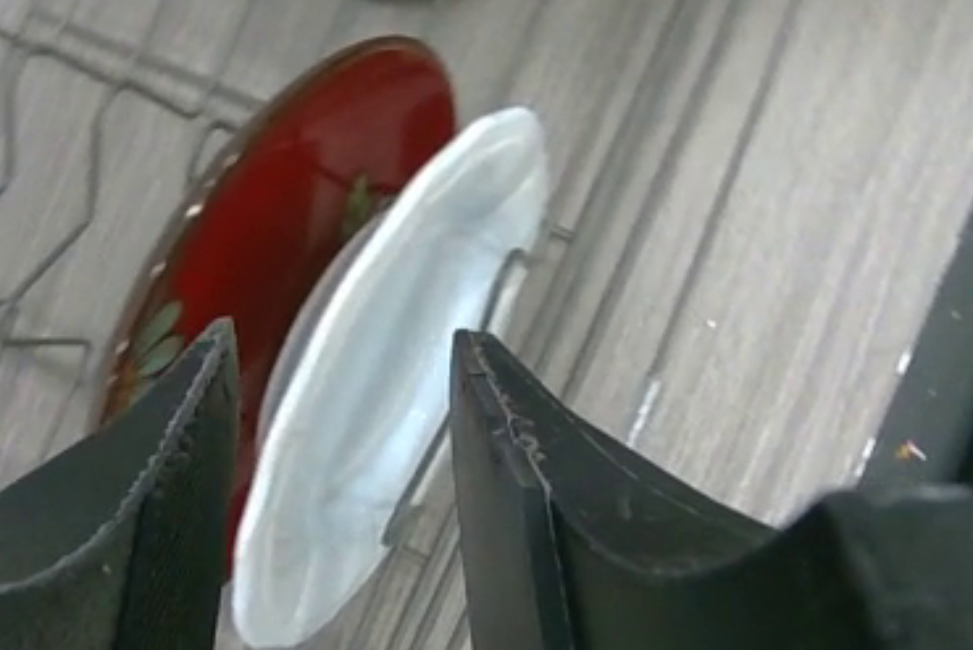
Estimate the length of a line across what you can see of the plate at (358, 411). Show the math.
True span ~ 13.4 cm
Opposite edges: (241, 636), (514, 108)
Apparent span = sqrt((514 - 241)**2 + (636 - 108)**2) = 594 px
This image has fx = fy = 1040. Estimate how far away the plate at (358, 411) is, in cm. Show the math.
Depth = focal length * true span / apparent span = 1040 * 13.4 / 594 = 23.5 cm
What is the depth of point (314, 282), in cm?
26.2
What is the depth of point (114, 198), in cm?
36.9
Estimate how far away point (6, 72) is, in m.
0.38
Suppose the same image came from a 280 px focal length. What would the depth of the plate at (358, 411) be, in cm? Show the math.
Depth = focal length * true span / apparent span = 280 * 13.4 / 594 = 6.3 cm
